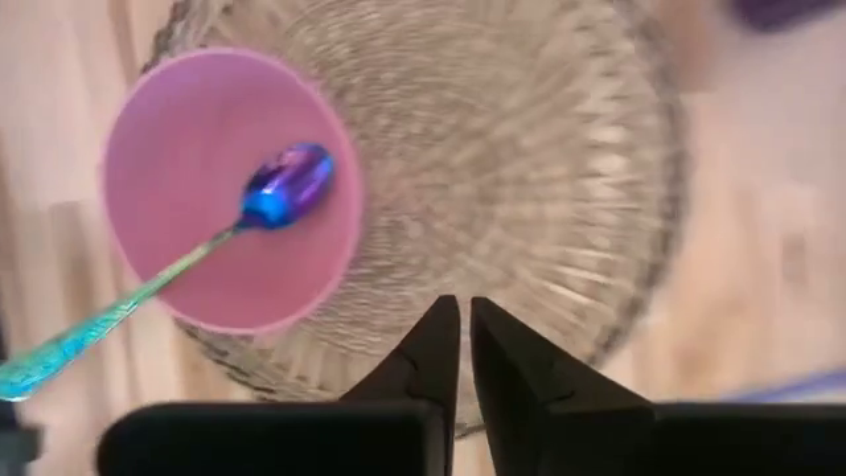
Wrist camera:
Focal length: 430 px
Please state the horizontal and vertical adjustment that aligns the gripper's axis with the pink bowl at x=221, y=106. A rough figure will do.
5 inches to the left, 2 inches up

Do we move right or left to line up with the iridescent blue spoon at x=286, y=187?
left

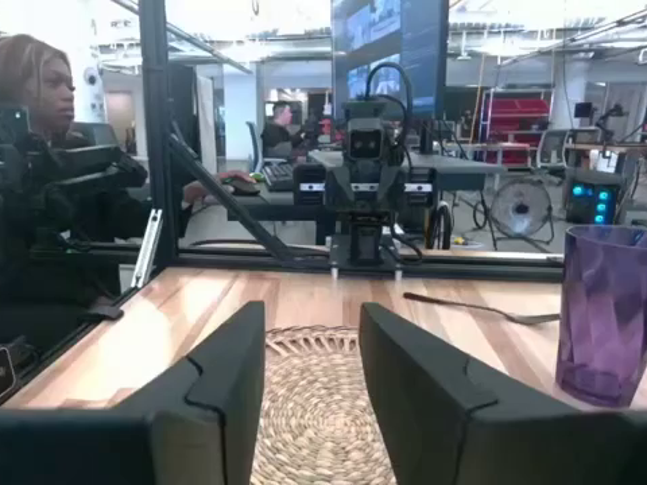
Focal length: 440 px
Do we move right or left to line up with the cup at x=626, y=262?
right

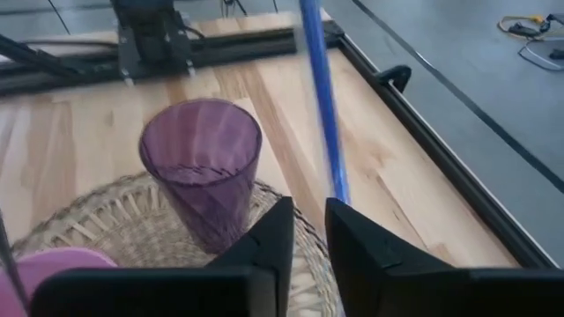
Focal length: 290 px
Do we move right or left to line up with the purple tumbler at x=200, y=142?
left

